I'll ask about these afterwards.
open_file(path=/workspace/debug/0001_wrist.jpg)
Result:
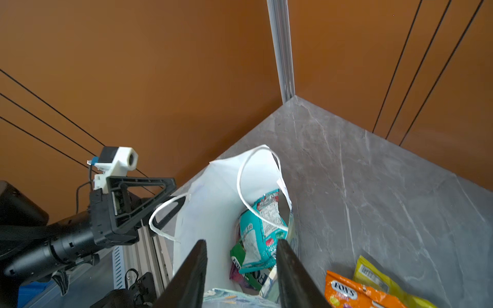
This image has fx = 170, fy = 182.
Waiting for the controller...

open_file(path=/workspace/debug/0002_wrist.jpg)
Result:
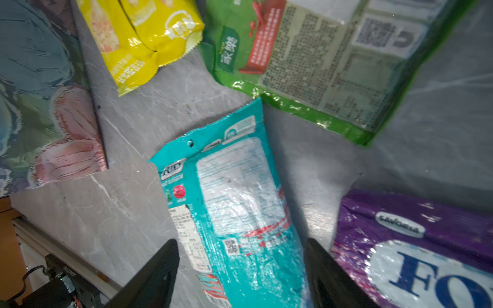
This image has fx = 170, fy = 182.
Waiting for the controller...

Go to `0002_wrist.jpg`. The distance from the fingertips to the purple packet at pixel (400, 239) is 9.6 centimetres.
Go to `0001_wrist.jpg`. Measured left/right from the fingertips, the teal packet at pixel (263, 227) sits 4.7 centimetres to the right.
